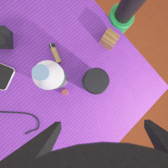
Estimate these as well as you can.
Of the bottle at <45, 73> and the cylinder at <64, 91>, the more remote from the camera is the cylinder.
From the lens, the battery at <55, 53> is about 45.9 cm away.
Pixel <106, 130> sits 48.2 cm from the camera.
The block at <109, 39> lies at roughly 43.9 cm from the camera.
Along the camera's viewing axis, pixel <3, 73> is 46.1 cm out.
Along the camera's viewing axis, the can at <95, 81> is 37.2 cm out.
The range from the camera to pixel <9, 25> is 47.1 cm.
